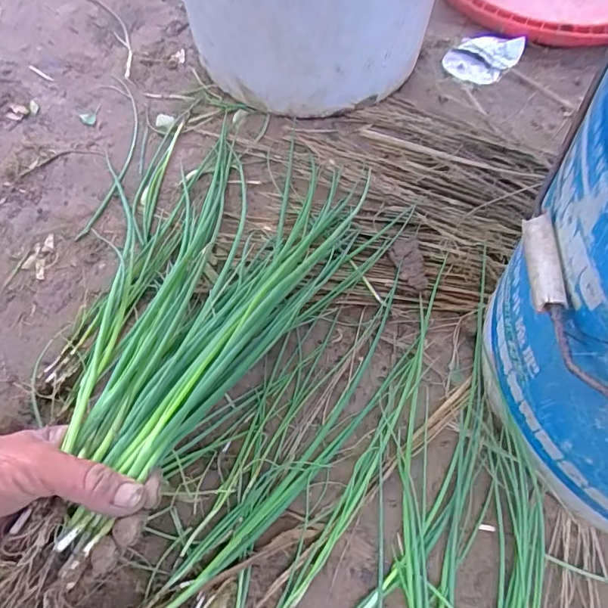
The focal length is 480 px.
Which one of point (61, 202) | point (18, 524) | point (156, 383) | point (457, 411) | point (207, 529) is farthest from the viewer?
point (61, 202)

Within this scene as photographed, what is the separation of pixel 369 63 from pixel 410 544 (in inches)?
16.54

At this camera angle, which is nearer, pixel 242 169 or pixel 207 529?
pixel 207 529

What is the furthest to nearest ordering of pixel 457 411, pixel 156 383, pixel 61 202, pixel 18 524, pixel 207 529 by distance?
pixel 61 202, pixel 457 411, pixel 207 529, pixel 156 383, pixel 18 524

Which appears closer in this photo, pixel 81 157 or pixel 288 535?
pixel 288 535

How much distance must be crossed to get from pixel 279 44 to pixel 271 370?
11.66 inches

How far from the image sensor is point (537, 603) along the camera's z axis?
307 mm

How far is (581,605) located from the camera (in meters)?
0.32

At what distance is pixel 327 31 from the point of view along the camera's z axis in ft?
1.40

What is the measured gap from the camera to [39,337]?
0.41m

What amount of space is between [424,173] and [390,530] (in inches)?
12.59

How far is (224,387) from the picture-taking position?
31.6 cm

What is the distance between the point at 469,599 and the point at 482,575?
0.058 feet

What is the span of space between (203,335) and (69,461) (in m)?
0.11

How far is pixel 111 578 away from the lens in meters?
0.33

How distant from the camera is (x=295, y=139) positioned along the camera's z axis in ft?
1.64

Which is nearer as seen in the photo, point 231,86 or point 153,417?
point 153,417

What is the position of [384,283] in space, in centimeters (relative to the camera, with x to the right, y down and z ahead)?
(6.9, -1.7, 41.5)

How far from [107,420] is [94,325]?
139mm

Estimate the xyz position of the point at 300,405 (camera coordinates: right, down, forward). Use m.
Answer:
(-0.003, 0.079, 0.375)

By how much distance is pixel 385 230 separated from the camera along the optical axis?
441 millimetres

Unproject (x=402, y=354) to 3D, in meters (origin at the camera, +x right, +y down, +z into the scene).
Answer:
(0.081, 0.041, 0.397)

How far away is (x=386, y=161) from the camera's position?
487 millimetres
